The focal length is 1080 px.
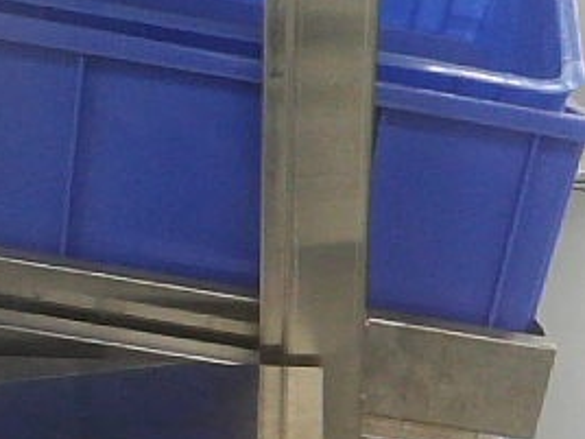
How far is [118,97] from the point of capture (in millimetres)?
708

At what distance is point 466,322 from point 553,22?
0.229 metres

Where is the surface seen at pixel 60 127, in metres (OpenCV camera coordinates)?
(-0.151, -0.060, 0.714)

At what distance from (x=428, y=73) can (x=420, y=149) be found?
0.161ft

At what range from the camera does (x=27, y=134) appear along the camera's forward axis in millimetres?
715

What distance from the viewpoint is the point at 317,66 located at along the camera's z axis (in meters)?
0.623

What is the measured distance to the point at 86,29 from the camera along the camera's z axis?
69.2 cm

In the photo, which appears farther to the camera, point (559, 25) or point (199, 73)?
point (559, 25)

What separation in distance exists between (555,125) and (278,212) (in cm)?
18.9

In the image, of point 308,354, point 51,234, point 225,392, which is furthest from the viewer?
point 51,234

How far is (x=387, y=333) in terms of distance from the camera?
0.708 meters

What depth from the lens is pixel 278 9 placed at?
0.611 metres

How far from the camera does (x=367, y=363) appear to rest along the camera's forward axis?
71.2 cm

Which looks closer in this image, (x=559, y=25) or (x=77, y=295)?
(x=77, y=295)

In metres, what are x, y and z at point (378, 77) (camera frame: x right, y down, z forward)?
(0.050, -0.082, 0.636)

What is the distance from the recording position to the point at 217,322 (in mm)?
698

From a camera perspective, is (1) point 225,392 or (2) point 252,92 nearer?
(1) point 225,392

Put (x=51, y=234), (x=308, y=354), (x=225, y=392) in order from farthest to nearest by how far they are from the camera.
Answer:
(x=51, y=234)
(x=308, y=354)
(x=225, y=392)

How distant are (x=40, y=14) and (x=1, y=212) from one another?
5.23 inches

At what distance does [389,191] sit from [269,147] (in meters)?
0.108

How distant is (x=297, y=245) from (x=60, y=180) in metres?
0.176

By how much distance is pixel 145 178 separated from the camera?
0.721m

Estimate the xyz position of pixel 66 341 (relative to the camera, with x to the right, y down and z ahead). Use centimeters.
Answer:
(-14.1, 7.7, 67.5)
